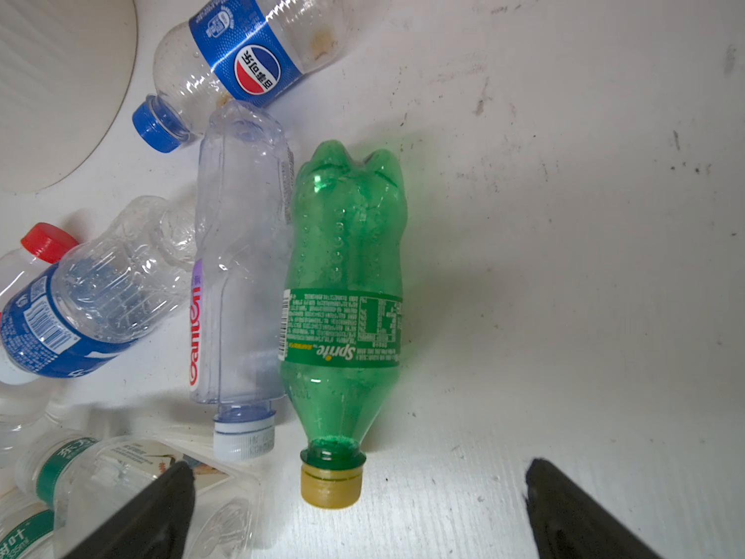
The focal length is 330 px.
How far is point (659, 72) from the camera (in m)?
0.172
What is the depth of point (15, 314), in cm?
19.5
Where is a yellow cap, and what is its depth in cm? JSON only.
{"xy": [332, 487], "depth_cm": 15.2}
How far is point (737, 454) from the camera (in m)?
0.146
